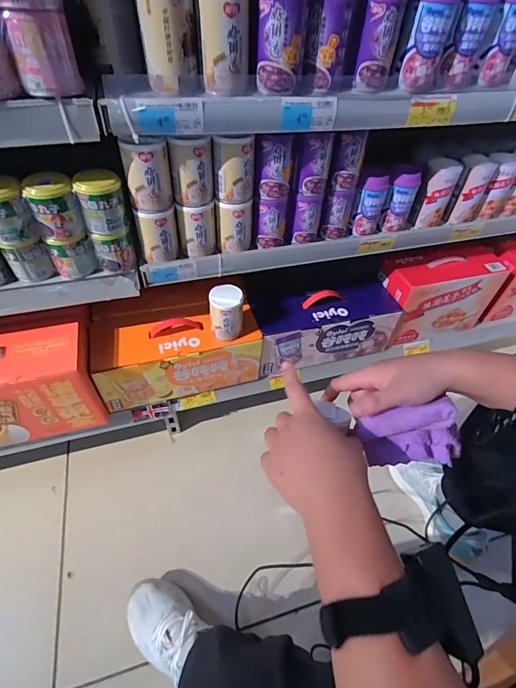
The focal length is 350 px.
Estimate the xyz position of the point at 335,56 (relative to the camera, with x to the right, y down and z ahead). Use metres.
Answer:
(0.098, -0.365, 0.449)

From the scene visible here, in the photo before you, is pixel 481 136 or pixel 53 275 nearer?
pixel 53 275

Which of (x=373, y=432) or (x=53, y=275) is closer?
(x=373, y=432)

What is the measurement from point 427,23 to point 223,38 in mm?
258

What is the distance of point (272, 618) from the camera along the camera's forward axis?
0.685 m

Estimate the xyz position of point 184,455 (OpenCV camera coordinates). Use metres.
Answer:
(-0.186, 0.283, 0.894)

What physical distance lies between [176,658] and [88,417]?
43.2cm

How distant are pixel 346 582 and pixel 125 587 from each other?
0.647 metres

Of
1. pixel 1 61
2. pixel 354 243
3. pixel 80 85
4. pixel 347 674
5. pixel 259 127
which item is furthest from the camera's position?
pixel 354 243

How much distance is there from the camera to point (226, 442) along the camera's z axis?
93.9cm

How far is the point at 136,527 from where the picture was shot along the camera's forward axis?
74.8 cm

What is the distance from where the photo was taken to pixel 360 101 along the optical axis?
1.606 ft

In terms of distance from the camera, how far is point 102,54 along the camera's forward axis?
456mm

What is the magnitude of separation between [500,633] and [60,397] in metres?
0.952

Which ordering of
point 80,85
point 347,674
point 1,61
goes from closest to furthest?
point 347,674 < point 1,61 < point 80,85

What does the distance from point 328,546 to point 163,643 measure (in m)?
0.505

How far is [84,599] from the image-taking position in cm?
67.6

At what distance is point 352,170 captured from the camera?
0.583 meters

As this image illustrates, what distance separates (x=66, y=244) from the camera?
53.4cm

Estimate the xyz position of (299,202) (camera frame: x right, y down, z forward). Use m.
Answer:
(0.071, -0.240, 0.601)

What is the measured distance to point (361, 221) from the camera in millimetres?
668

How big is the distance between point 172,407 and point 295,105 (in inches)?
24.36
